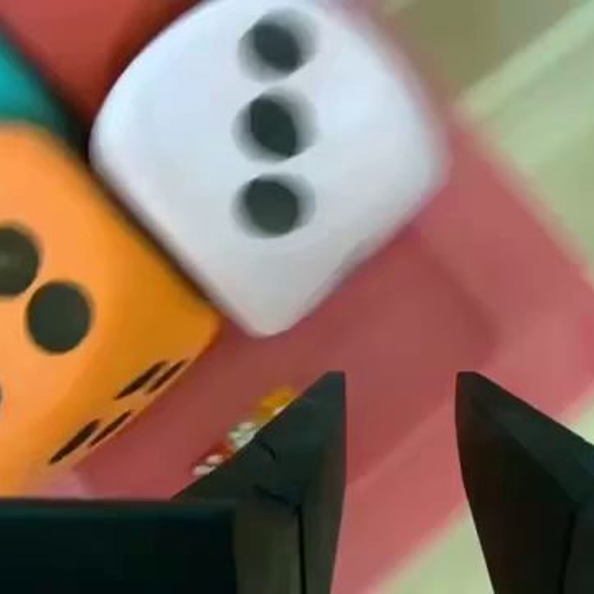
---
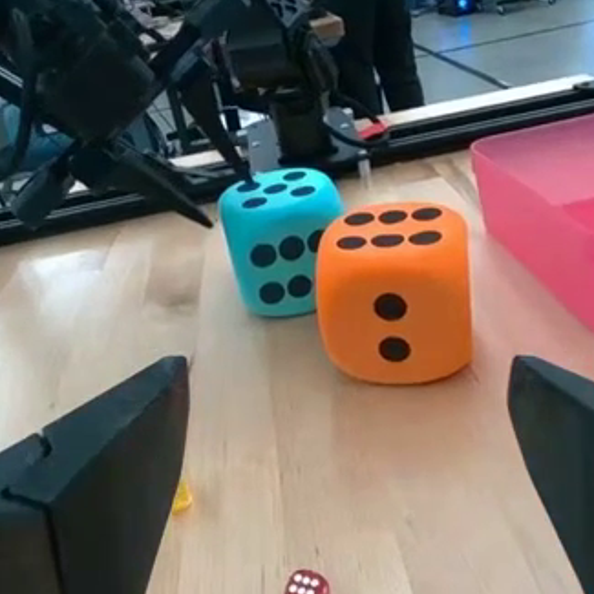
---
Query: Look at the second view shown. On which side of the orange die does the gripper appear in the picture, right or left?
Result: left
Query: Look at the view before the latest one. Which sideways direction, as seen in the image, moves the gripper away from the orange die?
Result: right
